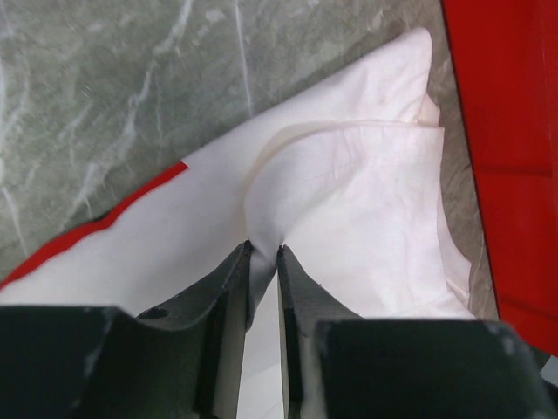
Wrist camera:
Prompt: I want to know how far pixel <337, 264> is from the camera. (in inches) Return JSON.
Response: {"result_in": 8.2}

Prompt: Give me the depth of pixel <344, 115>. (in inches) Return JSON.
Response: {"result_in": 7.2}

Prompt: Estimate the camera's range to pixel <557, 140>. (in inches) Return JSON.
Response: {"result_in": 8.1}

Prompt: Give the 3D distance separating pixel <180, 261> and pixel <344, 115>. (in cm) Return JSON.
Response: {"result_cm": 11.2}

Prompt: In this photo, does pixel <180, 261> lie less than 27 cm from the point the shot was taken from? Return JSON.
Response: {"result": true}

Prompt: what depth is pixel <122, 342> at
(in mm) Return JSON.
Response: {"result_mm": 36}

